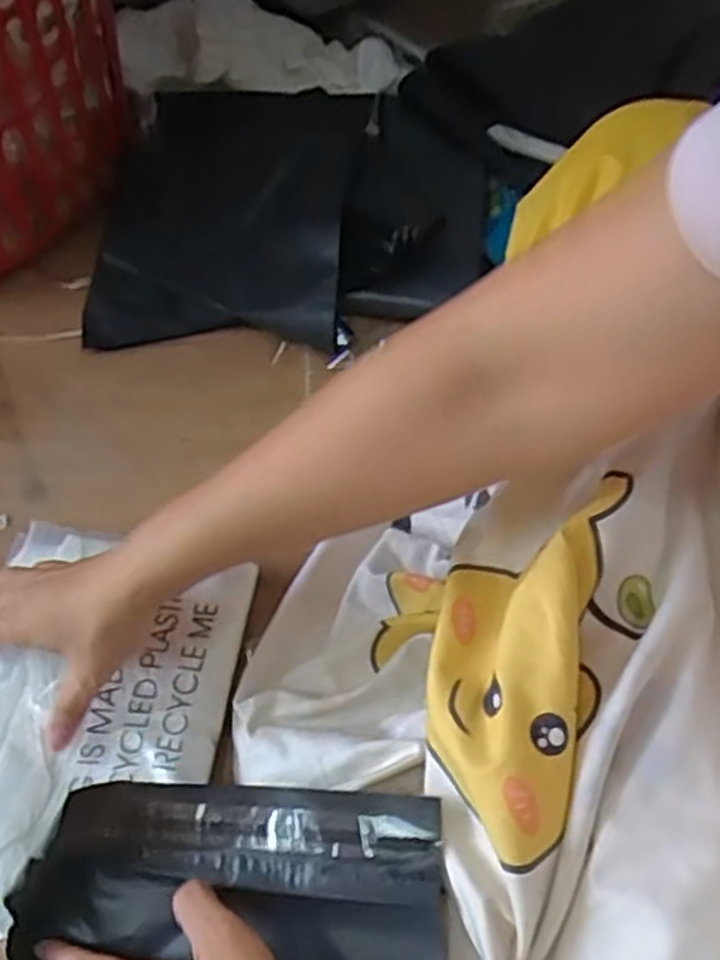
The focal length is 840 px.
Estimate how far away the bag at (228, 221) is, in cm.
71.3
